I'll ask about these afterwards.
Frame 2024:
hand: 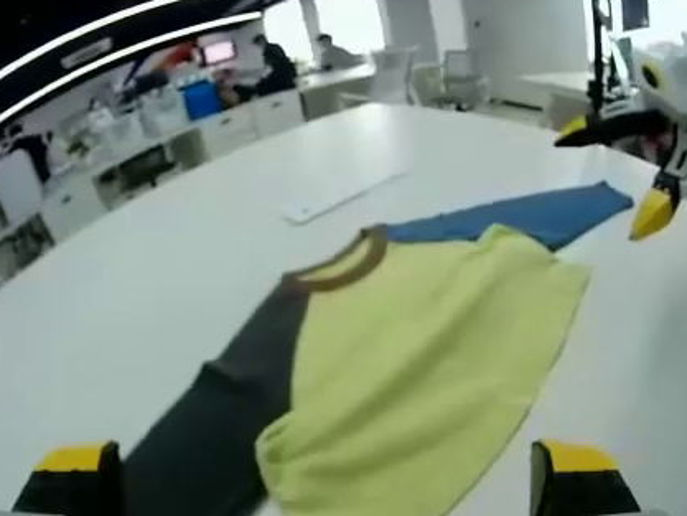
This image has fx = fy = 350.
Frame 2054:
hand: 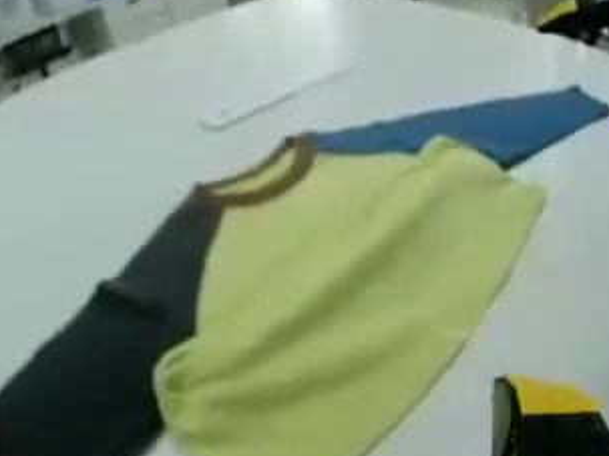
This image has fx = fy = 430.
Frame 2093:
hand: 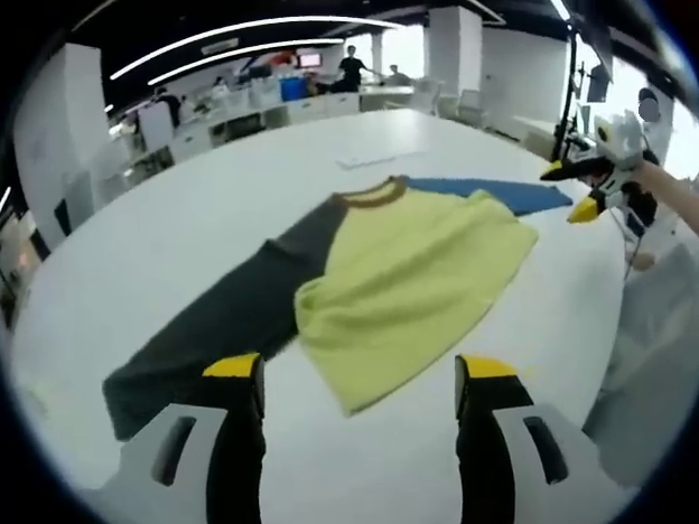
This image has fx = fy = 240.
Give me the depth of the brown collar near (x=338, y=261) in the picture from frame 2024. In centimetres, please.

41.2 cm

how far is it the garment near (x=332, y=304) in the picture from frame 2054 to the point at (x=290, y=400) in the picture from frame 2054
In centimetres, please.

7.7 cm

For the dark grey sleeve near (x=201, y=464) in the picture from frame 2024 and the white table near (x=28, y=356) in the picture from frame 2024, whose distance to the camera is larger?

The white table

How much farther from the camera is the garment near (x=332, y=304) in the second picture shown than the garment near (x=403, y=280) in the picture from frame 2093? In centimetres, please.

5.1 cm

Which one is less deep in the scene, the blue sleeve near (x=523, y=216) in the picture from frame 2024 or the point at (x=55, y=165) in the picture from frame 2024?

The blue sleeve near (x=523, y=216) in the picture from frame 2024

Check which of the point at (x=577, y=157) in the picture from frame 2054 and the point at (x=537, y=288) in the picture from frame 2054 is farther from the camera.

The point at (x=577, y=157) in the picture from frame 2054

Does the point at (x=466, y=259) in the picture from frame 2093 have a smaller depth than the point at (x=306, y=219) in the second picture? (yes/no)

Yes

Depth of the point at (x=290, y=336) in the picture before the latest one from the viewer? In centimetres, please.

27.7 cm

